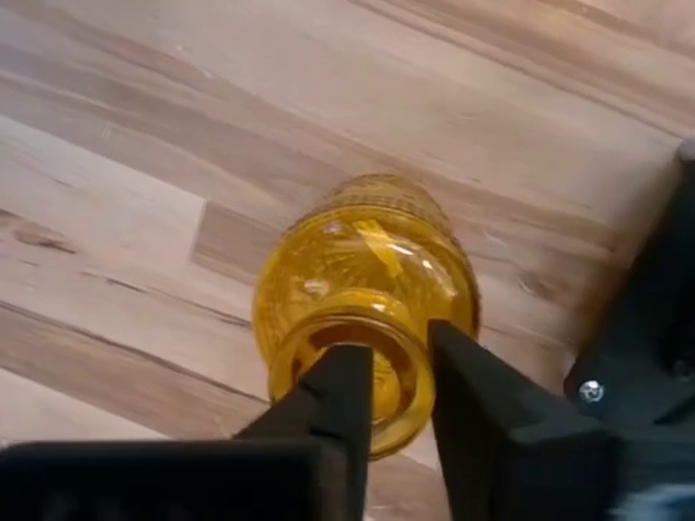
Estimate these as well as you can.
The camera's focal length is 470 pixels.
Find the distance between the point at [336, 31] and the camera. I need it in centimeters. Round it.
The camera is 19 centimeters from the point at [336, 31].
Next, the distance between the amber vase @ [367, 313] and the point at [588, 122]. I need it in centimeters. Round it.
15 centimeters
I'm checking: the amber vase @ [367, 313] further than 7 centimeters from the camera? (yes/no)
yes
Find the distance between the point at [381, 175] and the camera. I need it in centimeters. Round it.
I'd estimate 20 centimeters.
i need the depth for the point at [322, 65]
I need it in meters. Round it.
That's 0.19 meters.
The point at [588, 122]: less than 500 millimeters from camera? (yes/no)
yes
